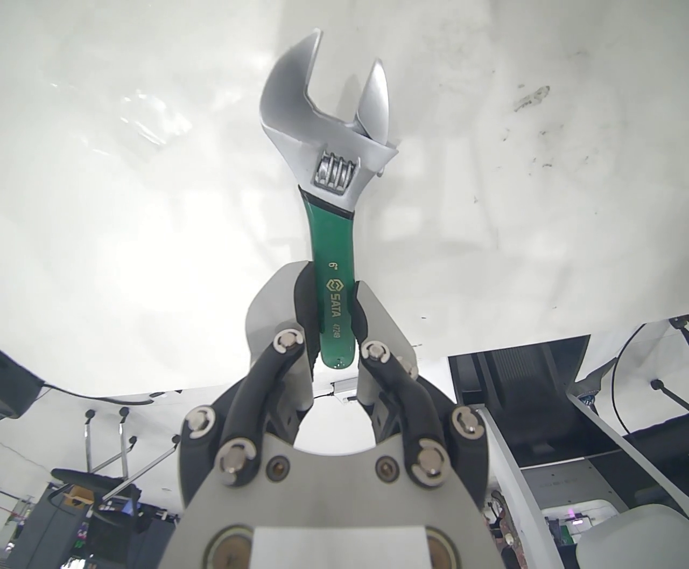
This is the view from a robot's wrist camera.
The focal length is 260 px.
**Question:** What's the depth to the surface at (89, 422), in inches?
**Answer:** 66.2 inches

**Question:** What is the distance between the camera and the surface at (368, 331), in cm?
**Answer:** 10.3 centimeters

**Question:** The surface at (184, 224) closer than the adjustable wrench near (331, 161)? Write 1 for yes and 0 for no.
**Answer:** 0

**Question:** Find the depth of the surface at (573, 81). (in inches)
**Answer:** 3.2 inches

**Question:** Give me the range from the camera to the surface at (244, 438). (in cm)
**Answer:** 6.2 centimeters

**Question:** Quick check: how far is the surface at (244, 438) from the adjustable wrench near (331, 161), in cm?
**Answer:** 9.0 centimeters

